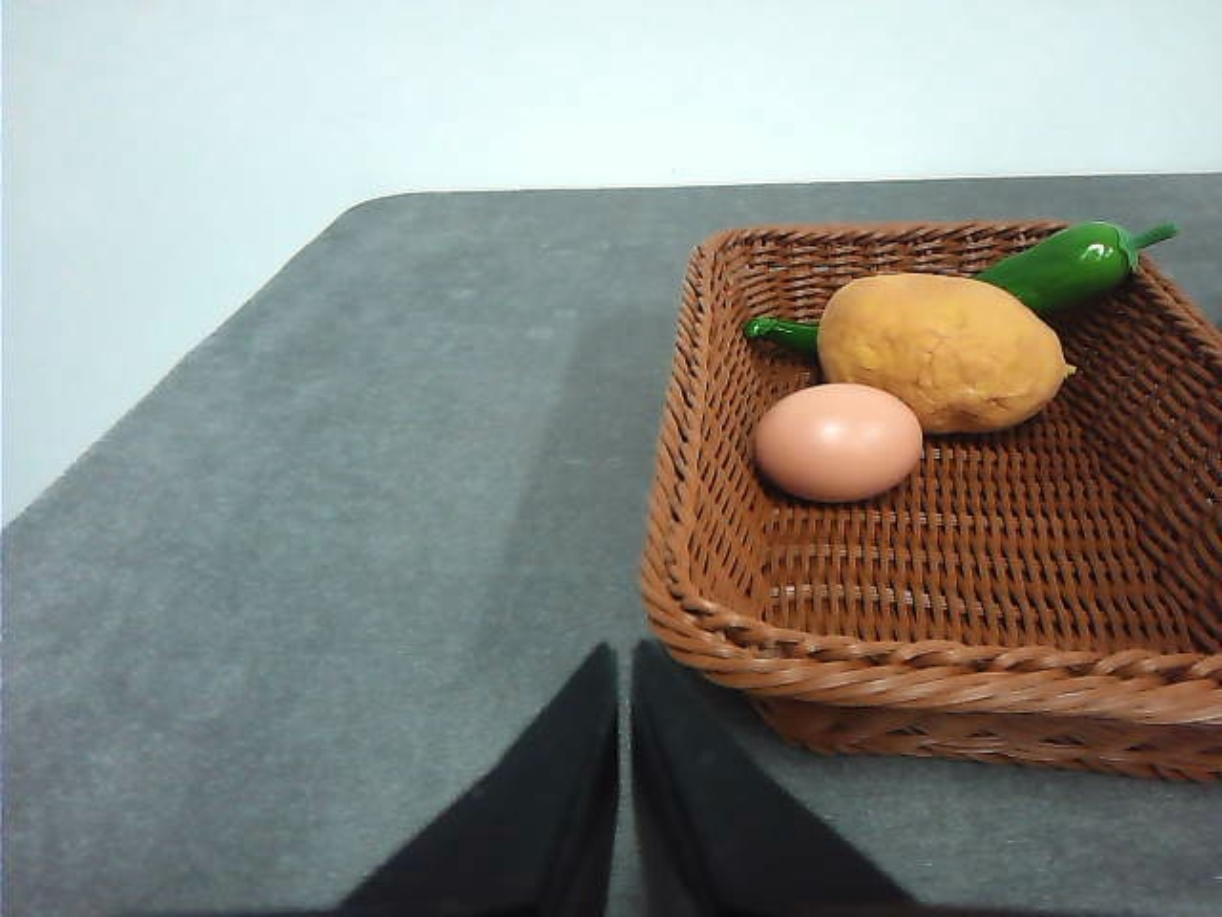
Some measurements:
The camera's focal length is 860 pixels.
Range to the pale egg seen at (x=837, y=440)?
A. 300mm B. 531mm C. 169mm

A.

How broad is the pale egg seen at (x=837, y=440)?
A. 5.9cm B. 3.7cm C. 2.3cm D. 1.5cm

A.

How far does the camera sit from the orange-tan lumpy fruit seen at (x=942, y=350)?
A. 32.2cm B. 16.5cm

A.

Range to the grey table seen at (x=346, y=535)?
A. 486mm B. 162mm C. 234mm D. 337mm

D.

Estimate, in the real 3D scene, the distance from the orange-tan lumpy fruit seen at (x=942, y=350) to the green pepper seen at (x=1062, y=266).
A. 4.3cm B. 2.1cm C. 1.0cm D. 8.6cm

D.

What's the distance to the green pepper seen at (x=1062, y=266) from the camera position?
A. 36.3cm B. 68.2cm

A.

